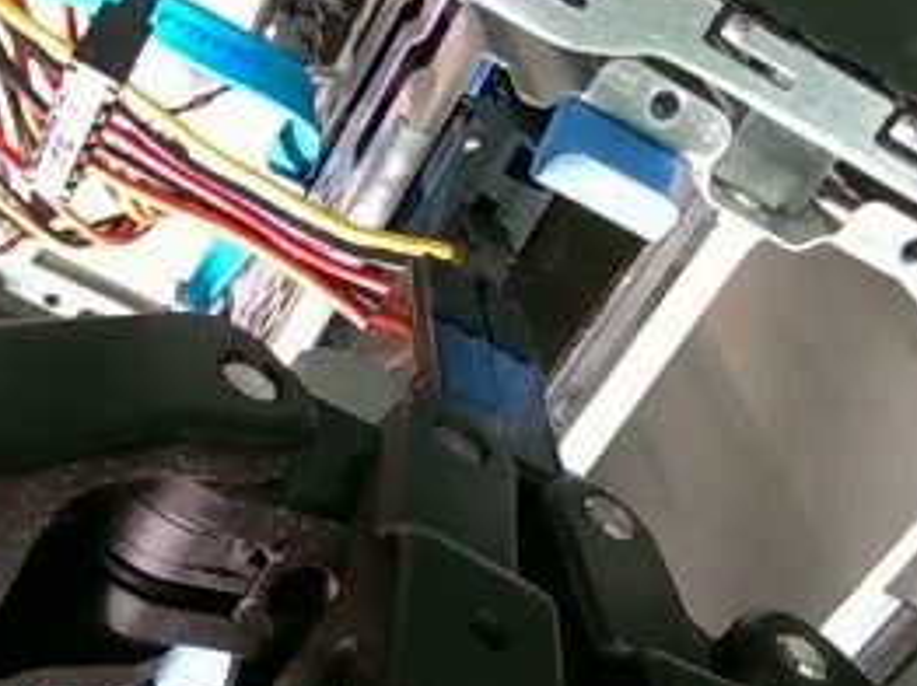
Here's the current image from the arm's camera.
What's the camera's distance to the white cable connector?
148 mm
